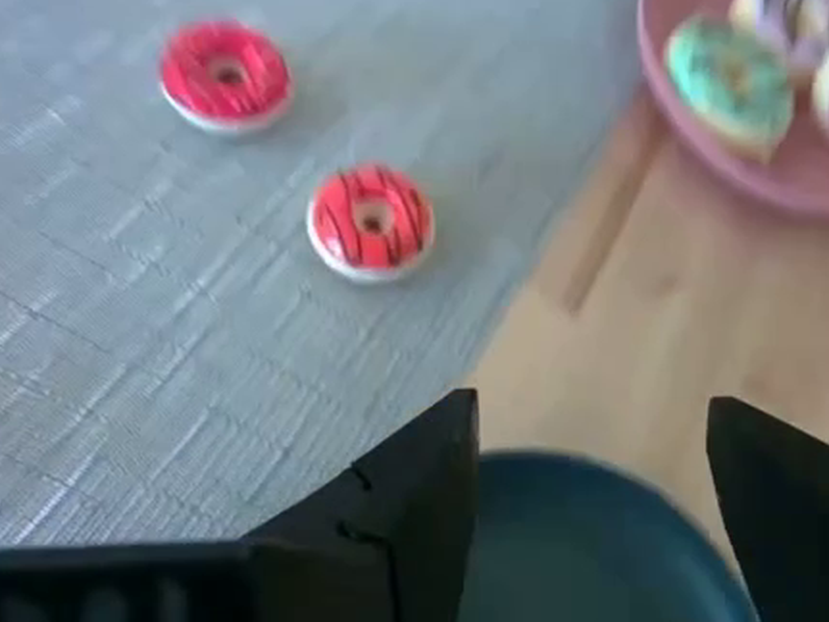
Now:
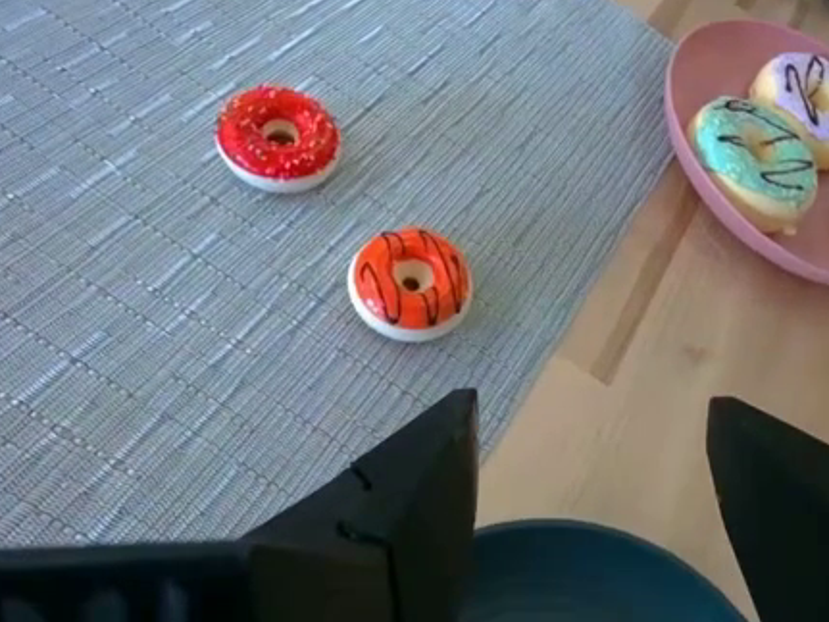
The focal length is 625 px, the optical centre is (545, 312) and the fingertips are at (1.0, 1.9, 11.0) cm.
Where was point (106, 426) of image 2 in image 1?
[74, 378]
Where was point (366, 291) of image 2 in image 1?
[326, 234]
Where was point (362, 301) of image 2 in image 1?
[323, 244]
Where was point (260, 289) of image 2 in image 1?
[219, 235]
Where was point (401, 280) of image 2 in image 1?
[361, 221]
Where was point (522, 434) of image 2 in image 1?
[492, 366]
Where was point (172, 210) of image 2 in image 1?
[121, 158]
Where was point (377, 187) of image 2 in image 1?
[335, 125]
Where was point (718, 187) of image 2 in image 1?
[692, 116]
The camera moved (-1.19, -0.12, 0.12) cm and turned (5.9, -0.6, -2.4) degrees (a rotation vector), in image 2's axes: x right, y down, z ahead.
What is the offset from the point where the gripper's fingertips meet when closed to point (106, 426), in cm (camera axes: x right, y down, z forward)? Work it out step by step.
Match in image 1: (74, 378)
Lens distortion: small
Corrected for the turn = (74, 378) rotated by (-5.9, 0.6, 2.4) degrees = (74, 423)
Disparity in x = 74 - 106 = -32 px
Pixels from centre = 74 - 545 = -471 px
Depth = (focal length · move right - pixels from centre · move ahead) / disparity = (625 · (-1.19) - (-471) · 0.12) / (-32) = (-743.75 - (-56.52)) / (-32) = -687.23 / (-32) = 21.5 cm
Right of the camera ≈ -15.3 cm
Down from the camera ≈ 4.0 cm
Offset = (right, down, depth) - fingertips = (-15.3, 4.0, 21.5) - (1.0, 1.9, 11.0) = (-16.3, 2.1, 10.5) cm
Is that point where the fingertips would close? no
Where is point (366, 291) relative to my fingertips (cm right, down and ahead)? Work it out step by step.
Match in image 1: (326, 234)
Lens distortion: small
Corrected for the turn = (326, 234) rotated by (-5.9, 0.6, 2.4) degrees = (337, 290)
Disparity in x = 337 - 366 = -29 px
Pixels from centre = 337 - 545 = -208 px
Depth = (focal length · move right - pixels from centre · move ahead) / disparity = (625 · (-1.19) - (-208) · 0.12) / (-29) = (-743.75 - (-24.96)) / (-29) = -718.79 / (-29) = 24.8 cm
Right of the camera = (x - centre x) · depth / focal length = (366 - 545) · 24.8 / 625 = -7.1 cm
Down from the camera = (y - centre y) · depth / focal length = (291 - 312) · 24.8 / 625 = -0.8 cm
Offset = (right, down, depth) - fingertips = (-7.1, -0.8, 24.8) - (1.0, 1.9, 11.0) = (-8.1, -2.7, 13.8) cm
Is that point where the fingertips would close? no
